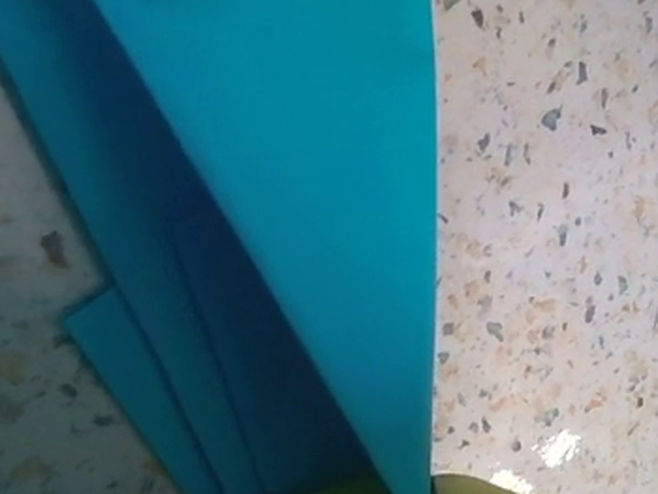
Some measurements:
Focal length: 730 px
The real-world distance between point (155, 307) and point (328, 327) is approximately 1.8 centimeters.
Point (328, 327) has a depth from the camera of 8.0 centimeters.
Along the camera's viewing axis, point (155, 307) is 7.5 centimeters out.
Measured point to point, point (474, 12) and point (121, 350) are 6.1 centimeters apart.
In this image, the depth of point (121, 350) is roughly 7.4 centimeters.
